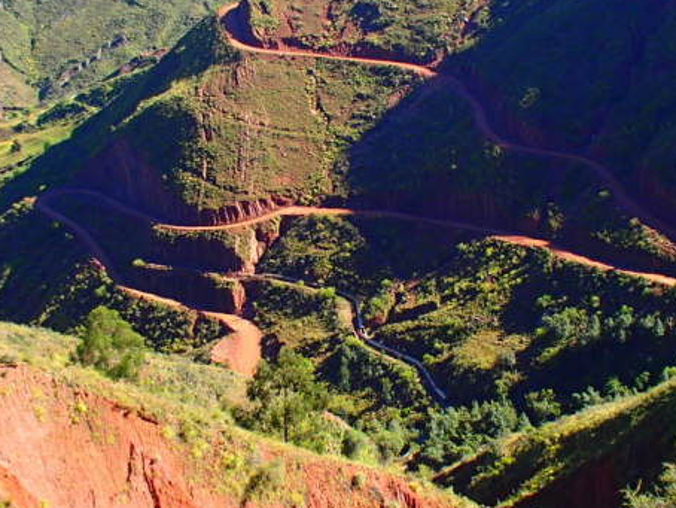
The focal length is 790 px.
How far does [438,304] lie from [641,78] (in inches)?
990

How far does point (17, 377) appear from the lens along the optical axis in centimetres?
2107

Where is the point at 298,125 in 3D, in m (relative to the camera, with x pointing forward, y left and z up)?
(70.97, 3.30, 11.45)

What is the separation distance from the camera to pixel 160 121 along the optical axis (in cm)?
7382

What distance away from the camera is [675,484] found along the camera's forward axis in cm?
1269

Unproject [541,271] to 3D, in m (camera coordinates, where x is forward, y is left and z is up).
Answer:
(53.66, -14.28, -1.24)

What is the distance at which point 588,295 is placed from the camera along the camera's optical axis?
50.2 meters

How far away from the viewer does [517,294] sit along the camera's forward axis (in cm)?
5388

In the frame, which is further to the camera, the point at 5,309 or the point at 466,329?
the point at 5,309

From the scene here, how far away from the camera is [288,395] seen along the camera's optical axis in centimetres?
3498

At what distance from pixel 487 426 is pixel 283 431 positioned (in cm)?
1826

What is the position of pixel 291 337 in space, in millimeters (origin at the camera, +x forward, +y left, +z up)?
(59359, 3307, -6214)

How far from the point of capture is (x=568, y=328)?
48.7 m

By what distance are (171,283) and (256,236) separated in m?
7.83

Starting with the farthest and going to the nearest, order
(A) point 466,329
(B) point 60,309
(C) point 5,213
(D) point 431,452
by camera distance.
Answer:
(C) point 5,213 > (B) point 60,309 > (A) point 466,329 > (D) point 431,452

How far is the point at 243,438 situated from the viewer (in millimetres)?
24146

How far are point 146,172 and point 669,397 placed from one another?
174ft

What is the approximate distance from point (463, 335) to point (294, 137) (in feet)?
86.7

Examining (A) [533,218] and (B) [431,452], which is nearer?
(B) [431,452]

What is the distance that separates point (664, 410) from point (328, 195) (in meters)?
40.6

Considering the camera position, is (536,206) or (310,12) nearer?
(536,206)

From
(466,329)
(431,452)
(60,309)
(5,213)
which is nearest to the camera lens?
(431,452)

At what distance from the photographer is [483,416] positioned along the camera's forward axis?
46973 mm
